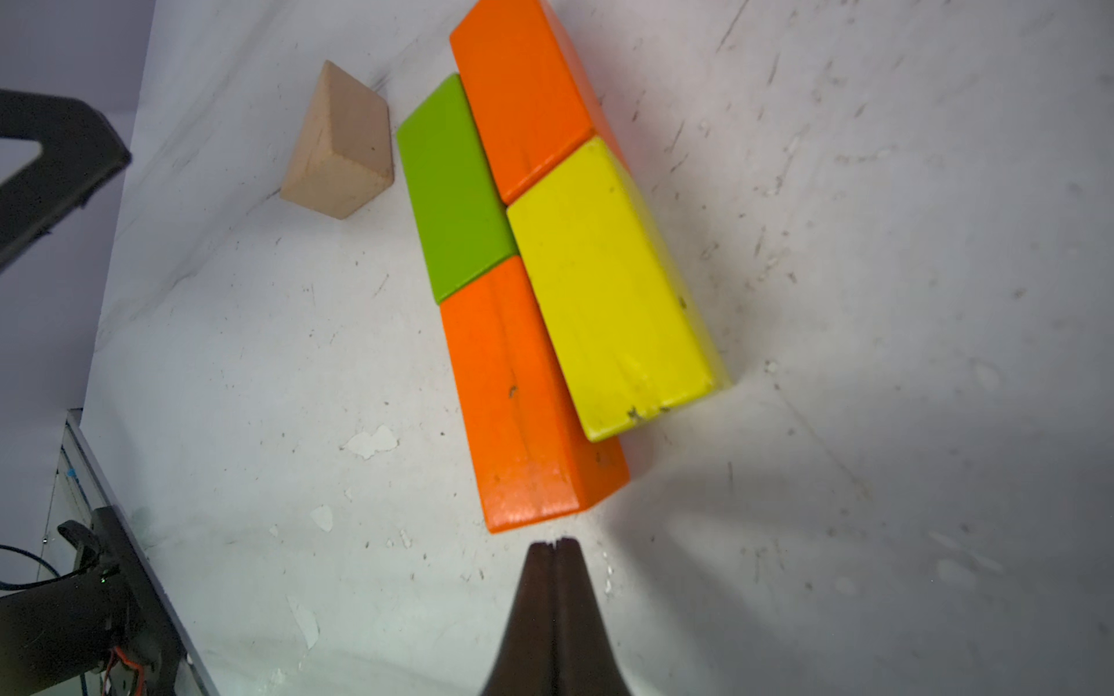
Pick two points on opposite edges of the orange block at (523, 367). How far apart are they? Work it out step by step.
Real size ≈ 5.9 cm
Edges: (497, 266), (561, 514)
Apparent size = sqrt((561 - 497)^2 + (514 - 266)^2) = 256 px
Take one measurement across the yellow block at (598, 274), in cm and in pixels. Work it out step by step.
Real size ≈ 5.9 cm
Edges: (552, 170), (660, 412)
Apparent size = sqrt((660 - 552)^2 + (412 - 170)^2) = 265 px
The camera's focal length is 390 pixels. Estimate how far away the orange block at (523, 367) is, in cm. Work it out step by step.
Depth = focal length * real size / apparent size = 390 * 5.9 / 256 = 9.0 cm
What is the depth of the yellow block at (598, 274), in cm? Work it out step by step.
Depth = focal length * real size / apparent size = 390 * 5.9 / 265 = 8.7 cm
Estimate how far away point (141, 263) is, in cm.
36.4
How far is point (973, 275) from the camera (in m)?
0.078
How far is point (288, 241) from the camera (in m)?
0.222
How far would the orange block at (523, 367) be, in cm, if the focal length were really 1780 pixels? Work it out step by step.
Depth = focal length * real size / apparent size = 1780 * 5.9 / 256 = 41.0 cm
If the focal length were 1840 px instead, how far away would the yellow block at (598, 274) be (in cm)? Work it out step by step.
Depth = focal length * real size / apparent size = 1840 * 5.9 / 265 = 41.0 cm
